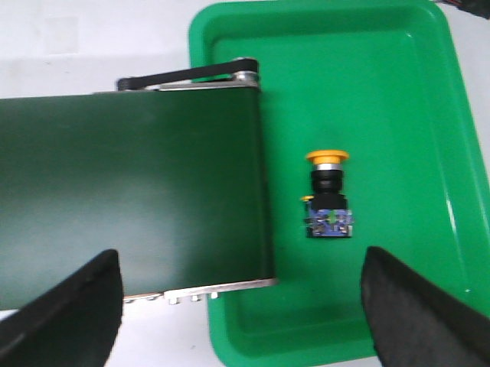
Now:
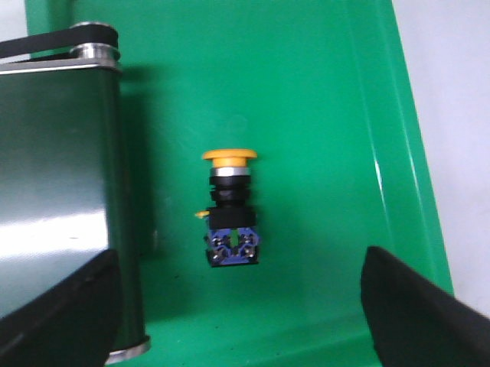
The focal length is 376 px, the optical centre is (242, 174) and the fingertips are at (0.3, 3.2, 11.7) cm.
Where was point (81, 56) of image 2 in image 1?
[237, 80]
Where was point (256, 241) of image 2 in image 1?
[348, 220]
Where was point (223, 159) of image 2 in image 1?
[324, 157]
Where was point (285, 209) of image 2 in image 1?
[368, 201]
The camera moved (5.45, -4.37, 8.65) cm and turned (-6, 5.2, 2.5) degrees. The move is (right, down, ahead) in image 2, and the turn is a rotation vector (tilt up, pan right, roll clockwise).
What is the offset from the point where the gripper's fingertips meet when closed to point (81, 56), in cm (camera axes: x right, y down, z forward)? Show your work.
In image 1: (237, 80)
Lens distortion: small
Corrected for the turn = (237, 80) rotated by (6, -5.2, -2.5) degrees = (197, 37)
Shift in x = 197 - 81 = 116 px
Pixels from centre = 197 - 242 = -45 px
Depth = (focal length × move right - pixels from centre × move ahead) / shift = (376 × 5.45 - (-45) × 8.65) / 116 = (2049.2 - (-389.25)) / 116 = 2438.45 / 116 = 21.0 cm
Right of the camera = (x - centre x) × depth / focal length = (81 - 242) × 21.0 / 376 = -9.0 cm
Down from the camera = (y - centre y) × depth / focal length = (56 - 174) × 21.0 / 376 = -6.6 cm
Offset = (right, down, depth) - fingertips = (-9.0, -6.6, 21.0) - (0.3, 3.2, 11.7) = (-9.3, -9.8, 9.3) cm
Is that point where the fingertips would close? no
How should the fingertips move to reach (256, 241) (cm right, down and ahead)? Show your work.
In image 1: (348, 220)
Lens distortion: small
Corrected for the turn = (348, 220) rotated by (6, -5.2, -2.5) degrees = (312, 176)
Shift in y = 176 - 241 = -65 px
Pixels from centre = 176 - 174 = 2 px
Depth = (focal length × move down - pixels from centre × move ahead) / shift = (376 × (-4.37) - 2 × 8.65) / (-65) = (-1643.12 - 17.3) / (-65) = -1660.42 / (-65) = 25.5 cm
Right of the camera = (x - centre x) × depth / focal length = (256 - 242) × 25.5 / 376 = 0.9 cm
Down from the camera = (y - centre y) × depth / focal length = (241 - 174) × 25.5 / 376 = 4.5 cm
Offset = (right, down, depth) - fingertips = (0.9, 4.5, 25.5) - (0.3, 3.2, 11.7) = (0.6, 1.3, 13.8) cm
Is that point where the fingertips would close? no
